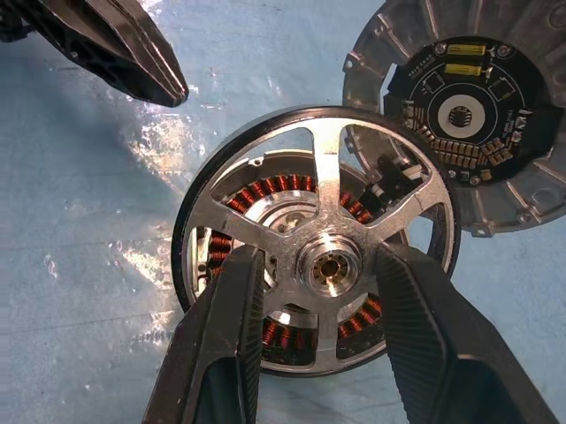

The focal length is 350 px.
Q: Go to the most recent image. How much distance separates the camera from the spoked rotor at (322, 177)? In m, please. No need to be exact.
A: 0.09
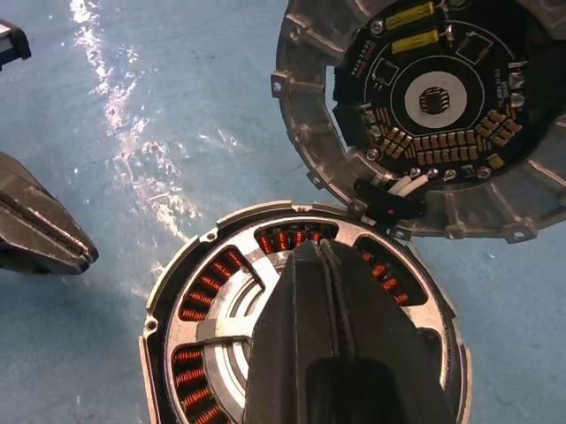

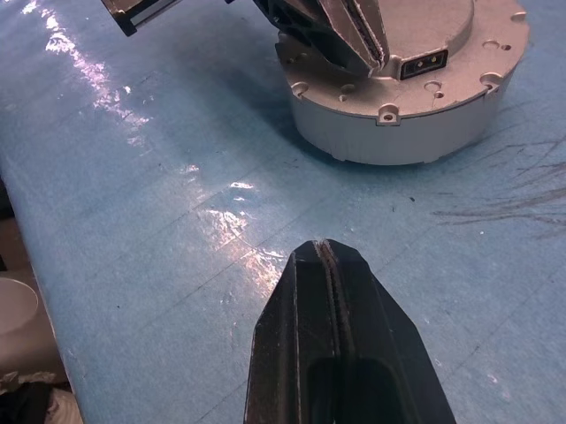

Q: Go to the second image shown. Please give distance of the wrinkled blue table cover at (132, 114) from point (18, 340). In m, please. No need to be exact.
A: 0.14
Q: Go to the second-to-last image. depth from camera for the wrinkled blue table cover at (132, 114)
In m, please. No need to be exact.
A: 0.21
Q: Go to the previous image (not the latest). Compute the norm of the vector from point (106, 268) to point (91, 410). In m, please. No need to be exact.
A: 0.06
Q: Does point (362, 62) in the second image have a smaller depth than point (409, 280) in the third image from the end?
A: no
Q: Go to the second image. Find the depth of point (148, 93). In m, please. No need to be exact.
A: 0.23
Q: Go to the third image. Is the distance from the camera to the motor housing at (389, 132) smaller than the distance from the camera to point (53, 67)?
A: yes
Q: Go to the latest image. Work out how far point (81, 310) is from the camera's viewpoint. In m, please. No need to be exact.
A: 0.15
